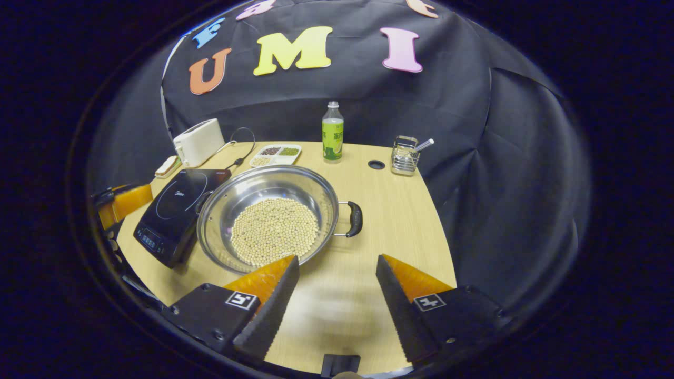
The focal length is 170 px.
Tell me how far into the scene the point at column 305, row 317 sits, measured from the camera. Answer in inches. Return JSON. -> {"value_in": 7.5}
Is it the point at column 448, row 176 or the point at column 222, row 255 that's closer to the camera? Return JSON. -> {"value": "point at column 222, row 255"}
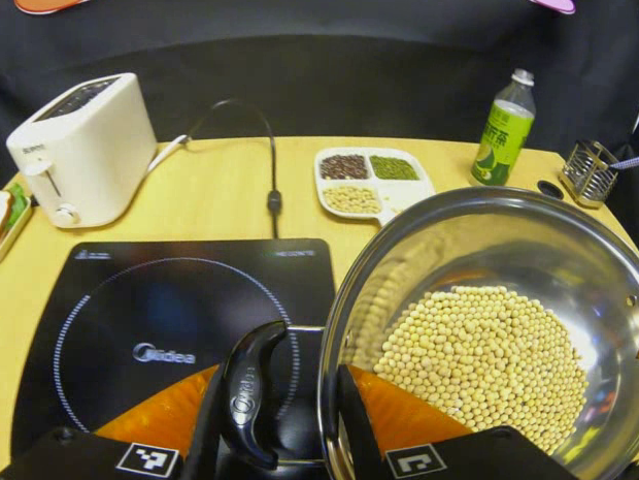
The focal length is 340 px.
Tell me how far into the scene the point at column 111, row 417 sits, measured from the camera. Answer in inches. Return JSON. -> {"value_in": 6.4}
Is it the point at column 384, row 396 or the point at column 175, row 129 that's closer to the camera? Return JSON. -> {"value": "point at column 384, row 396"}
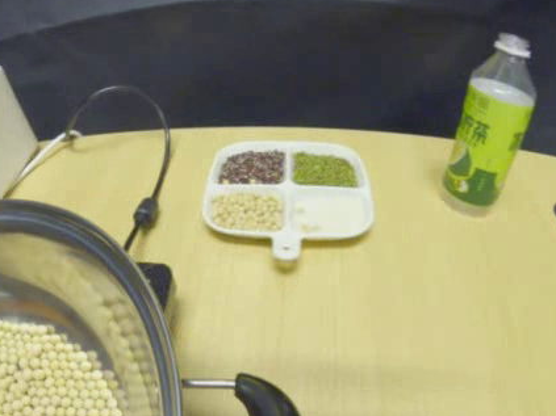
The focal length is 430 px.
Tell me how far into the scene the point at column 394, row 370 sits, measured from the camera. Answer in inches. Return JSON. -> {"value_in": 10.8}
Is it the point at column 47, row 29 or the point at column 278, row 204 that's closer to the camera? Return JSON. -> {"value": "point at column 278, row 204"}
